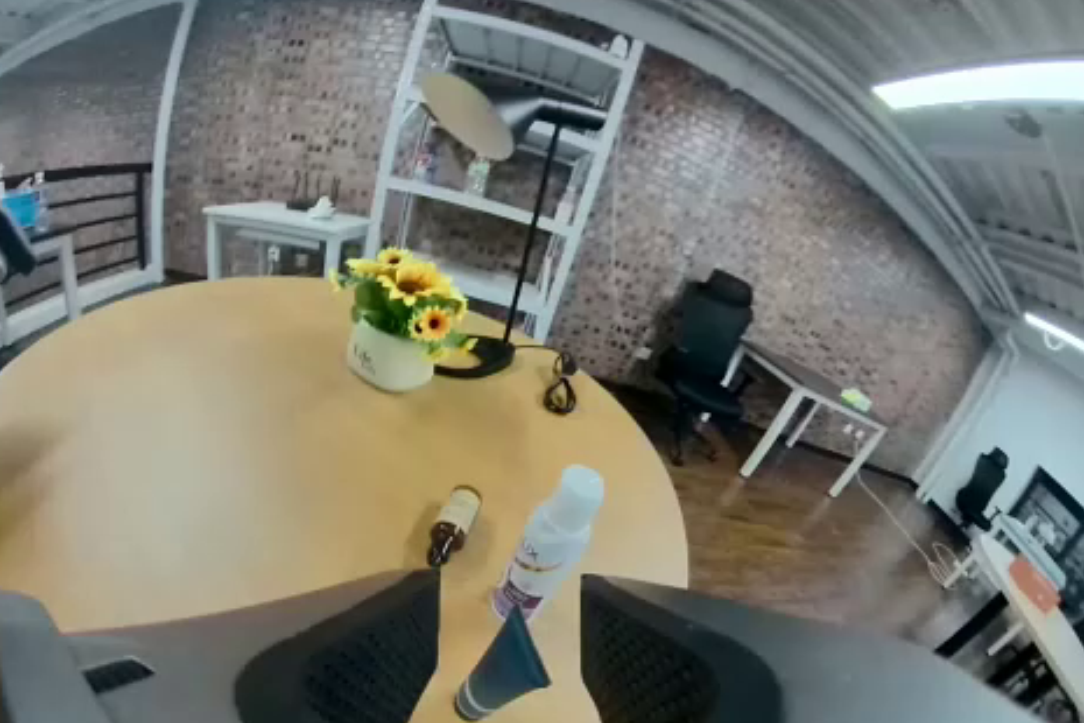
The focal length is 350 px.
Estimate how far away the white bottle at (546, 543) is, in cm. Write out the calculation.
True size ≈ 3.5 cm
Edges: (525, 533), (578, 559)
Size in the image = √((578 - 525)² + (559 - 533)²) = 59 px
Distance = focal length × true size / size in the image = 350 × 3.5 / 59 = 20.8 cm
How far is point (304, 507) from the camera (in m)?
0.269
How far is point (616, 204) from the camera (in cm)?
208.1
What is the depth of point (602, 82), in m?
1.486
